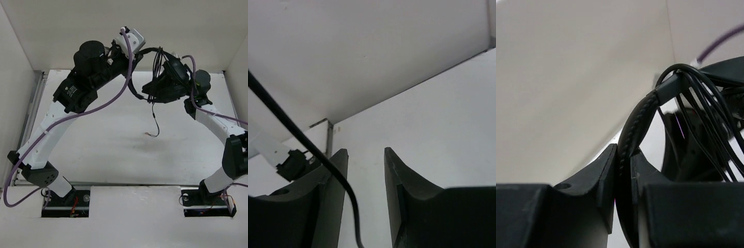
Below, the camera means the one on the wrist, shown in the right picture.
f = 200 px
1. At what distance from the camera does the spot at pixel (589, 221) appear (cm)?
Roughly 6 cm.
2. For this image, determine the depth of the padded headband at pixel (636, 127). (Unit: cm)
Looks like 12 cm.
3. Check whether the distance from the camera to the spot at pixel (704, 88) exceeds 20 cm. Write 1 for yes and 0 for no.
0
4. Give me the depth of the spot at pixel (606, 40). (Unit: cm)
63 cm, roughly.
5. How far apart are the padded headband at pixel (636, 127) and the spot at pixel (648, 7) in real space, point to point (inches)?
About 27 in.
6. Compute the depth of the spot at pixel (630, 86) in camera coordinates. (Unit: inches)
Around 31 in.
